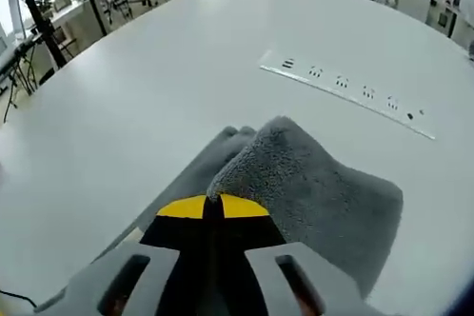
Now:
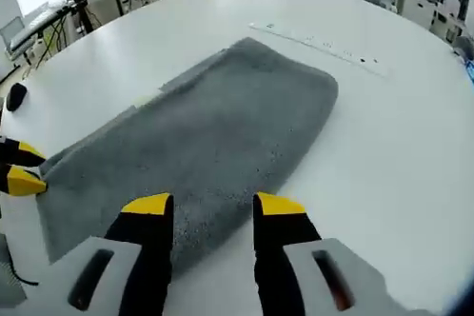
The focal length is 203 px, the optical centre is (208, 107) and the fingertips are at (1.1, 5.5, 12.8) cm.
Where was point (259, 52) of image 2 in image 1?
[306, 156]
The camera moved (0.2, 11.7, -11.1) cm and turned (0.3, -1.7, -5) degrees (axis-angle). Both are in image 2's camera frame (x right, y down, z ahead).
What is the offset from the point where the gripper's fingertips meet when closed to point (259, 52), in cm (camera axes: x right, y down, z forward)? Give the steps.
In image 1: (306, 156)
Lens distortion: significant, but it mostly cancels in the depth
Corrected for the turn = (306, 156) rotated by (-0.3, 1.7, 5) degrees = (309, 167)
Disparity in y = 167 - 52 = 115 px
Pixels from centre = 167 - 107 = 60 px
Depth = (focal length * move down - pixels from centre * move ahead) / disparity = (203 * 11.7 - 60 * (-11.1)) / 115 = (2375.1 - (-666)) / 115 = 3041.1 / 115 = 26.4 cm
Right of the camera ~ 6.9 cm
Down from the camera ~ -7.6 cm
Offset = (right, down, depth) - fingertips = (6.9, -7.6, 26.4) - (1.1, 5.5, 12.8) = (5.8, -13.1, 13.6) cm
Between the fingers? no
